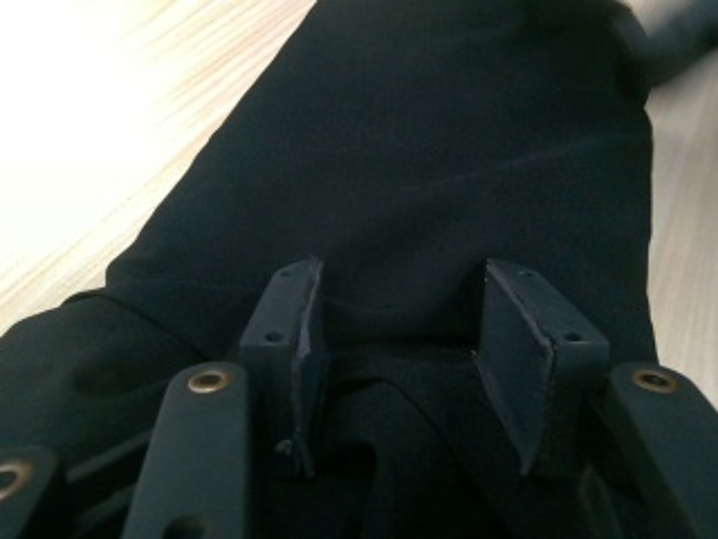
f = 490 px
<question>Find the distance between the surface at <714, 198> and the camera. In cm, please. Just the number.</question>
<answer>20.5</answer>
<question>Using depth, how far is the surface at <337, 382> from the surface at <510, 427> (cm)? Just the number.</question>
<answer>3.4</answer>
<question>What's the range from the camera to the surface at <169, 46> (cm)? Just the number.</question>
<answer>23.8</answer>
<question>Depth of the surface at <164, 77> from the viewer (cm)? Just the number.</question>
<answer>22.6</answer>
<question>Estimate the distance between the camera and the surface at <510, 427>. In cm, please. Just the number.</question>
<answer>8.7</answer>
